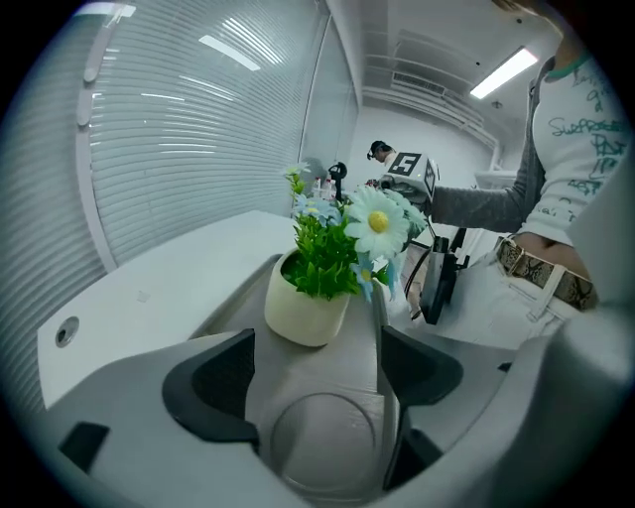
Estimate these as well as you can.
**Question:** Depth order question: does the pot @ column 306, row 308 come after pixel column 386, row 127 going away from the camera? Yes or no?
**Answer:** no

